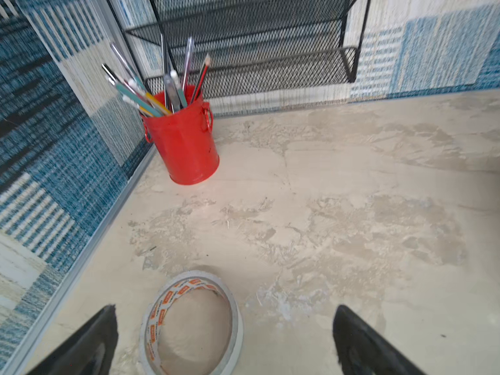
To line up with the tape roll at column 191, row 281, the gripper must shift left.
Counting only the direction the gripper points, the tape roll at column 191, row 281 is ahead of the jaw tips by 98 mm.
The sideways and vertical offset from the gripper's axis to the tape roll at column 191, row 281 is 35 mm left and 90 mm down.
